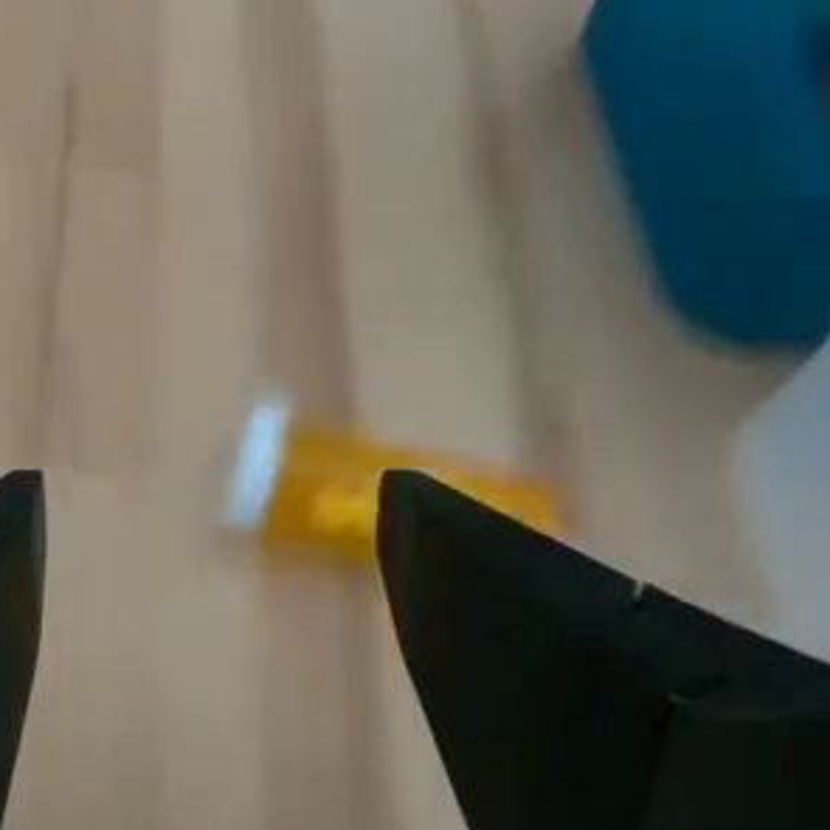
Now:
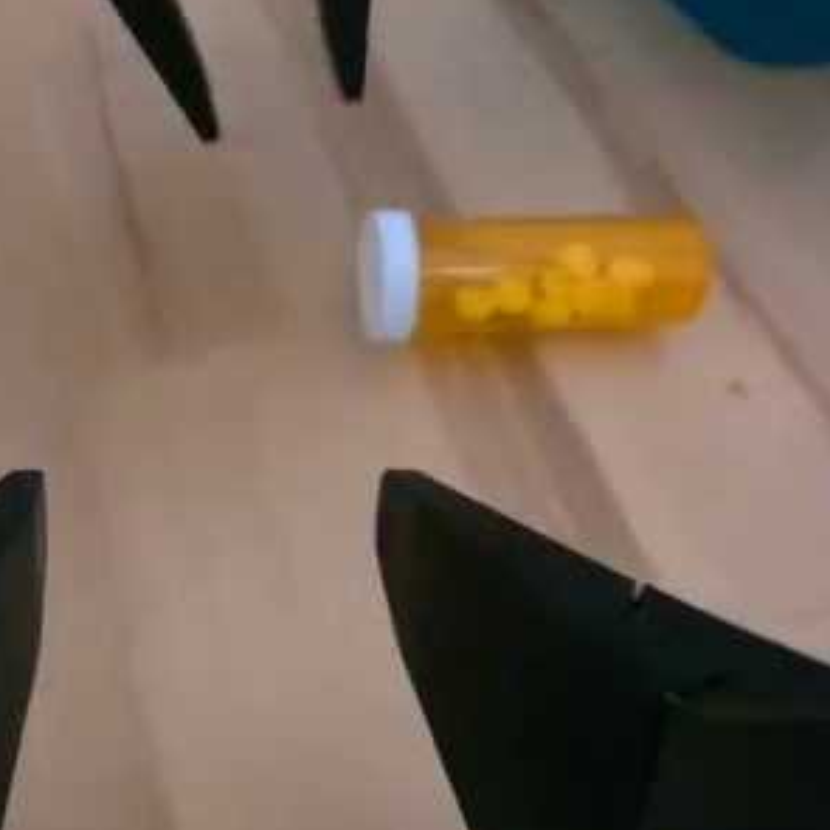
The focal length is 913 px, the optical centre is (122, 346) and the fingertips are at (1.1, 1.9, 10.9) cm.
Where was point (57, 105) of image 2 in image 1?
[19, 169]
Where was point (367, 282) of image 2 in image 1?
[234, 464]
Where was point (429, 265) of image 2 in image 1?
[292, 464]
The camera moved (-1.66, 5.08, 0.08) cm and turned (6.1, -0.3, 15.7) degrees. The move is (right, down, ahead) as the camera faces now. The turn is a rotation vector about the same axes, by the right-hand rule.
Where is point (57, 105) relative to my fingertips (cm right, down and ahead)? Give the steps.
In image 1: (19, 169)
Lens distortion: small
Without the rotation = (19, 169) rotated by (-6.1, 0.3, -15.7) degrees = (-5, 300)
Disparity in y = 300 - 105 = 195 px
Pixels from centre = 300 - 346 = -46 px
Depth = (focal length · move down - pixels from centre · move ahead) / disparity = (913 · 5.08 - (-46) · 0.08) / 195 = (4638.04 - (-3.68)) / 195 = 4641.72 / 195 = 23.8 cm
Right of the camera = (x - centre x) · depth / focal length = (57 - 122) · 23.8 / 913 = -1.7 cm
Down from the camera = (y - centre y) · depth / focal length = (105 - 346) · 23.8 / 913 = -6.3 cm
Offset = (right, down, depth) - fingertips = (-1.7, -6.3, 23.8) - (1.1, 1.9, 10.9) = (-2.8, -8.2, 12.9) cm
If I closed now, would that point be between the fingertips? no
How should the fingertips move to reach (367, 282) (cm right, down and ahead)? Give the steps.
In image 1: (234, 464)
Lens distortion: small
Without the rotation = (234, 464) rotated by (-6.1, 0.3, -15.7) degrees = (283, 527)
Disparity in y = 527 - 282 = 245 px
Pixels from centre = 527 - 346 = 181 px
Depth = (focal length · move down - pixels from centre · move ahead) / disparity = (913 · 5.08 - 181 · 0.08) / 245 = (4638.04 - 14.48) / 245 = 4623.56 / 245 = 18.9 cm
Right of the camera = (x - centre x) · depth / focal length = (367 - 122) · 18.9 / 913 = 5.1 cm
Down from the camera = (y - centre y) · depth / focal length = (282 - 346) · 18.9 / 913 = -1.3 cm
Offset = (right, down, depth) - fingertips = (5.1, -1.3, 18.9) - (1.1, 1.9, 10.9) = (4.0, -3.2, 8.0) cm
If I closed now, would that point be between the fingertips? no
